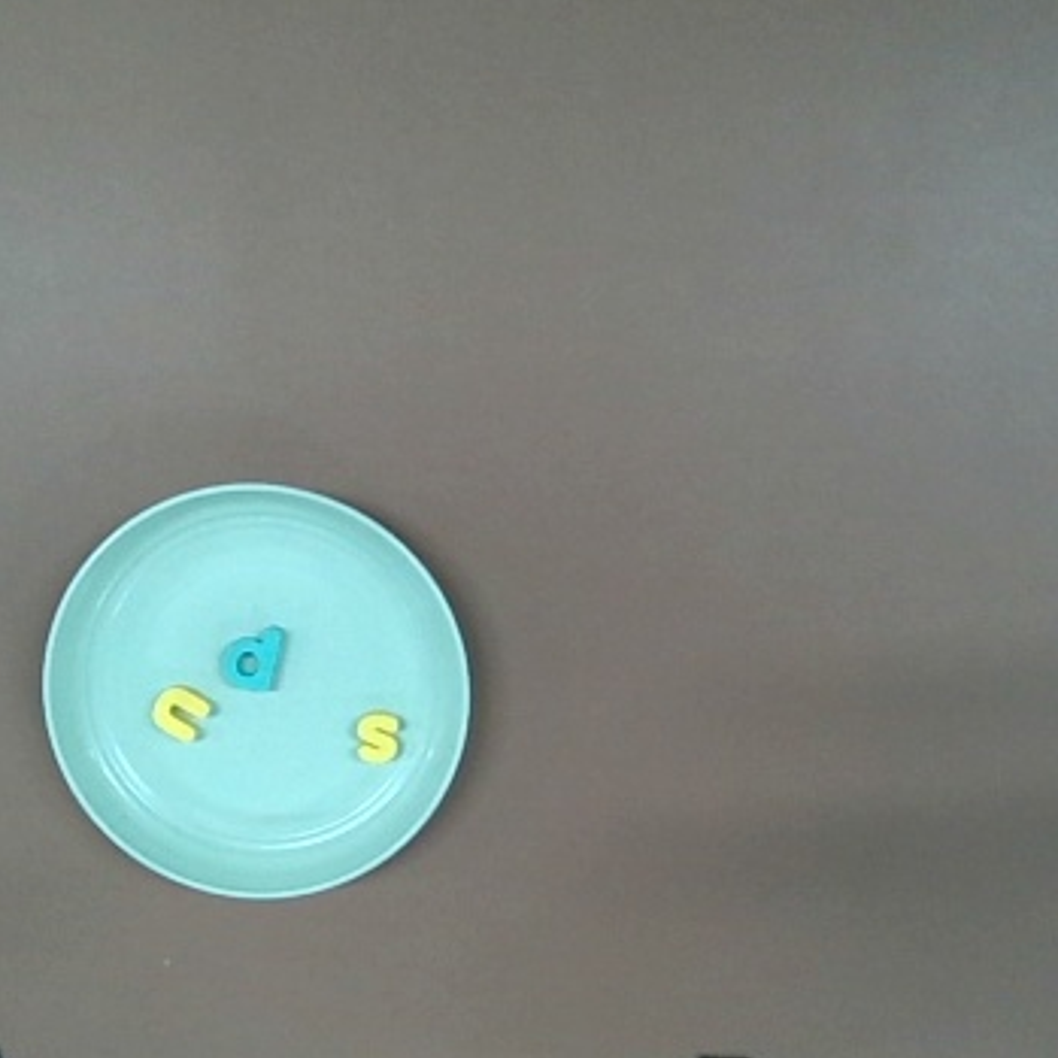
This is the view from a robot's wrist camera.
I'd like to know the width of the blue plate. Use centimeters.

Approximately 19.9 centimeters

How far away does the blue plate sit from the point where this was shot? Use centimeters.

Approximately 55.7 centimeters

